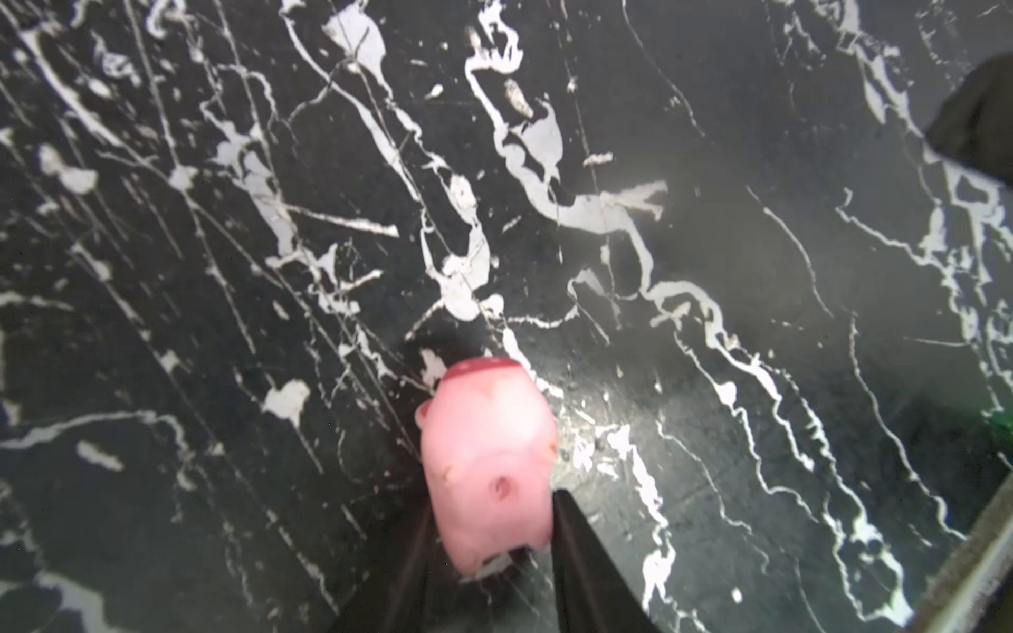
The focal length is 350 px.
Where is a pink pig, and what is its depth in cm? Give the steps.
Pixel: (487, 423)
Edge pixels: (426, 477), (558, 447)
Size in pixels = √((558 − 426)² + (477 − 447)²) = 135 px
Physical size ≈ 3.0 cm
Depth = focal length × physical size ÷ size in pixels = 350 × 3.0 ÷ 135 = 7.8 cm
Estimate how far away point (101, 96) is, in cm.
9.1
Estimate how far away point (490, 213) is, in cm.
10.8
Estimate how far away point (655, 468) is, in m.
0.112
